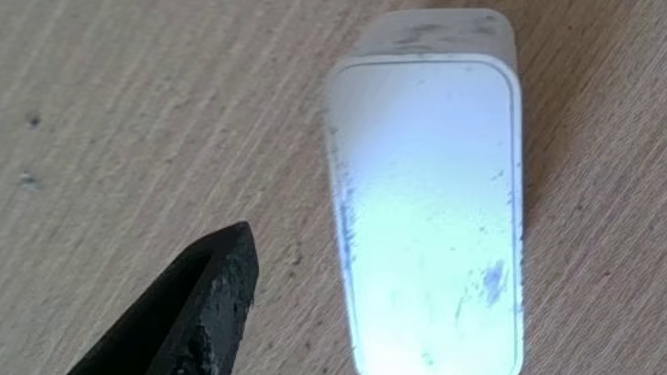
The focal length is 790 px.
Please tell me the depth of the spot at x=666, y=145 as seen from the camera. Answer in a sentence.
From the look of it, the spot at x=666, y=145 is 0.170 meters from the camera.
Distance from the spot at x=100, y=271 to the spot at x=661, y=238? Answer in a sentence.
From the spot at x=661, y=238 to the spot at x=100, y=271 it is 0.136 meters.
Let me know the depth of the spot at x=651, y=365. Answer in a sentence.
The camera sees the spot at x=651, y=365 at a depth of 0.170 meters.
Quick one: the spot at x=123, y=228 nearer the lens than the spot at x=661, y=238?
nope
